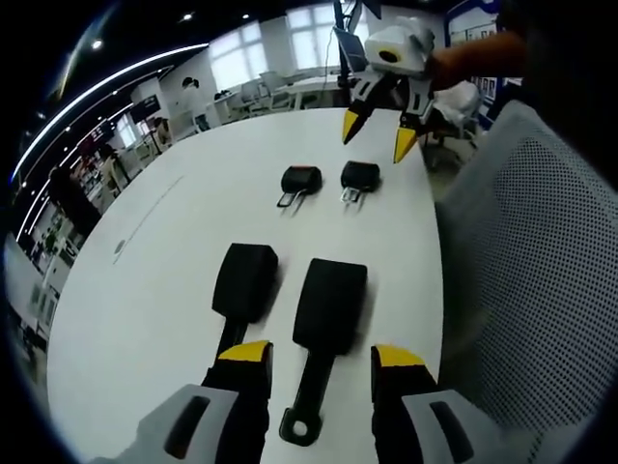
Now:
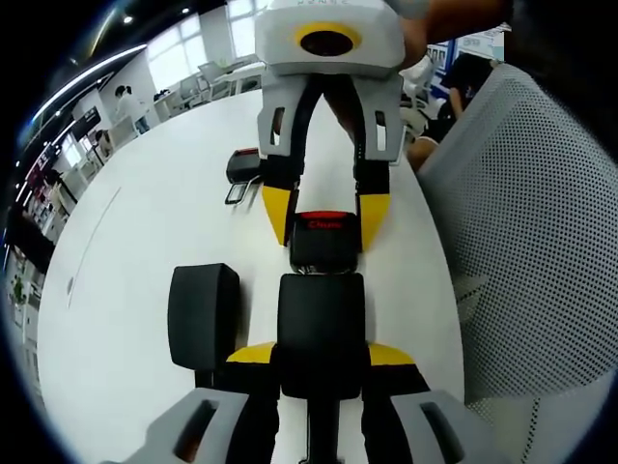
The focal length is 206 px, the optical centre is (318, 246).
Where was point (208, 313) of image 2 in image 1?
[250, 277]
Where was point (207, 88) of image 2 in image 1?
[267, 95]
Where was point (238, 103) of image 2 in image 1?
[297, 120]
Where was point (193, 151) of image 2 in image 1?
[253, 158]
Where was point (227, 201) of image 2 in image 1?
[278, 204]
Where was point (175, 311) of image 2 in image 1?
[224, 272]
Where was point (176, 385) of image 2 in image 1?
[205, 332]
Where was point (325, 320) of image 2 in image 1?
[331, 292]
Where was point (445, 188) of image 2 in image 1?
[459, 214]
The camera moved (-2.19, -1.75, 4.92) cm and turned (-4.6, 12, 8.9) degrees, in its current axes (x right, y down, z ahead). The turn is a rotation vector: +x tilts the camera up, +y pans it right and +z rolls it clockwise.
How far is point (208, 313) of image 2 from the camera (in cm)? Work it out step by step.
Same point in image 1: (250, 277)
Lens distortion: too large to triangulate
Depth by eye ~ 11.5 cm
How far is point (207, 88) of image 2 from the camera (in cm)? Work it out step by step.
Same point in image 1: (267, 95)
Lens distortion: too large to triangulate
Depth by eye ~ 233.7 cm
